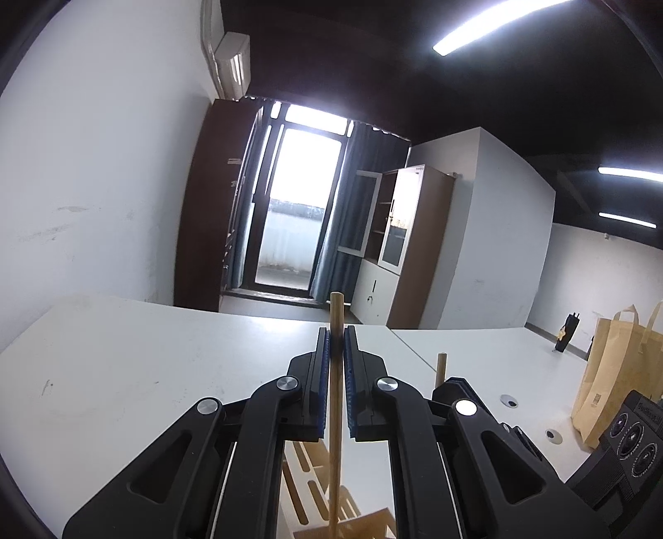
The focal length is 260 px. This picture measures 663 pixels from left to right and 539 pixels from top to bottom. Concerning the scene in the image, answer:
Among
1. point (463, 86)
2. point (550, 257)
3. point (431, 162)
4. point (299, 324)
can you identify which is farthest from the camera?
point (550, 257)

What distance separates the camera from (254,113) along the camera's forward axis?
62.95 inches

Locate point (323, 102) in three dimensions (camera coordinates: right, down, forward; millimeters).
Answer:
(-107, -1858, 2291)

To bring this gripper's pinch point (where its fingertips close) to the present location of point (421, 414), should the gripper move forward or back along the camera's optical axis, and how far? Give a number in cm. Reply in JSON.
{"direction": "back", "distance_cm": 7.0}

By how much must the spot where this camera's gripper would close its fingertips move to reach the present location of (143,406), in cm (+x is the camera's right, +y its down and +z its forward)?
(-29.7, 17.1, 14.4)

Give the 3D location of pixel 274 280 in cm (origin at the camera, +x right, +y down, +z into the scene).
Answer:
(-72.1, 6.6, 304.8)

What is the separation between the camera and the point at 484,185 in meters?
1.778

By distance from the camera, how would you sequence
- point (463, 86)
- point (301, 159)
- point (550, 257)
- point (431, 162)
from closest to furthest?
point (463, 86)
point (431, 162)
point (301, 159)
point (550, 257)

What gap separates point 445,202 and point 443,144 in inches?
28.07

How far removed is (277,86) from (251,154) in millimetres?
793

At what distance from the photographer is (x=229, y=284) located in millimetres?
2658

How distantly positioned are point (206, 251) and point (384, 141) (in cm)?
229.1

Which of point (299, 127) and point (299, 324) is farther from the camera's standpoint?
point (299, 127)

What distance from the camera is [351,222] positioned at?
282.5 centimetres

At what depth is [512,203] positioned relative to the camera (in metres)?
1.892

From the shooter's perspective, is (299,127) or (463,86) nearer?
(463,86)

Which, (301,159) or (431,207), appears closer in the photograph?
(431,207)

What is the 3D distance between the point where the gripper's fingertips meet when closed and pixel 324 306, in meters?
2.819

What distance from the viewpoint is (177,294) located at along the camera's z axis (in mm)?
1808

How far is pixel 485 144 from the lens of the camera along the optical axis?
169.1 cm

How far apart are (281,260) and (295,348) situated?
8.147 feet

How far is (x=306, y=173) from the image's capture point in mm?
2770

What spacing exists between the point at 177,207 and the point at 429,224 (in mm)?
2003

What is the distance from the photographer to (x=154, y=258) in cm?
132.2

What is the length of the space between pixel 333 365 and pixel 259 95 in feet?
9.552

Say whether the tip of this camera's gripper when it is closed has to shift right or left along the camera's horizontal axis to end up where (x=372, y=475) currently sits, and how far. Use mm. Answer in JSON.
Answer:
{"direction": "right", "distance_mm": 55}

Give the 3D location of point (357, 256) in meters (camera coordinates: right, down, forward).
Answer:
(0.263, -0.195, 2.780)
